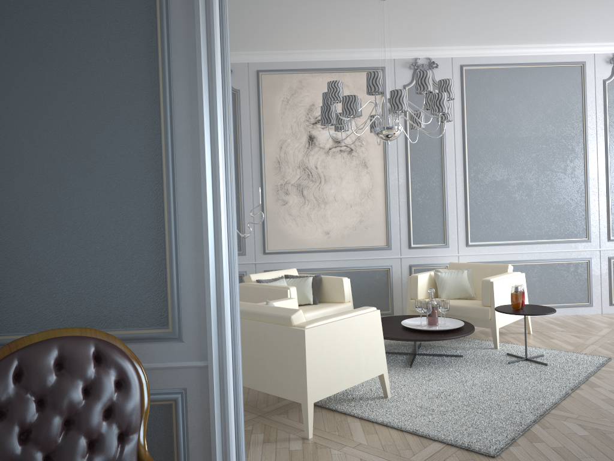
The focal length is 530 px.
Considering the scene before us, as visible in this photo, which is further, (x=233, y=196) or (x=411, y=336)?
(x=411, y=336)

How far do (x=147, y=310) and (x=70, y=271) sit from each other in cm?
27

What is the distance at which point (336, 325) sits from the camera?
2.89 m

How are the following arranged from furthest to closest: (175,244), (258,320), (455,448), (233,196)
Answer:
(258,320), (455,448), (233,196), (175,244)

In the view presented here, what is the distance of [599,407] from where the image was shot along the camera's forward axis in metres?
2.94

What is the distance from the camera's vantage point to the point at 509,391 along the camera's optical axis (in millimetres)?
3233

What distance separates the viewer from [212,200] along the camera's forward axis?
5.58 ft

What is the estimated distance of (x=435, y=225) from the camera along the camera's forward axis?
5.39 m

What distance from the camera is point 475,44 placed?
17.2 feet

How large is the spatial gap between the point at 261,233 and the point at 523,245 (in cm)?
267

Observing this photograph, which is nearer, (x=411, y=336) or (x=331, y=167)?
(x=411, y=336)

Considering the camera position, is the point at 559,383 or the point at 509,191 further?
the point at 509,191

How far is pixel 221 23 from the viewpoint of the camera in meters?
1.77

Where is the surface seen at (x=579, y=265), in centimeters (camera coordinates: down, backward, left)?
(45, -545, -279)

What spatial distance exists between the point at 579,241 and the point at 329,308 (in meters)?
2.80

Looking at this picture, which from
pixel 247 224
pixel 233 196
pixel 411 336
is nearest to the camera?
pixel 233 196

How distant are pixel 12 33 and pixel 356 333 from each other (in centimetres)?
218

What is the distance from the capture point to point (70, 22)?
1.67 metres

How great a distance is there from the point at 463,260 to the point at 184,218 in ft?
13.9

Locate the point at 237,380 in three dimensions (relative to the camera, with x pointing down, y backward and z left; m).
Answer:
(0.54, -1.79, 0.23)

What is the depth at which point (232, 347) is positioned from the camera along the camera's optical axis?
5.82 ft

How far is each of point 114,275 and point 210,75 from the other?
0.70m

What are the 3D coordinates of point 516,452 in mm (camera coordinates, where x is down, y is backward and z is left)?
(1061, -2443, -963)
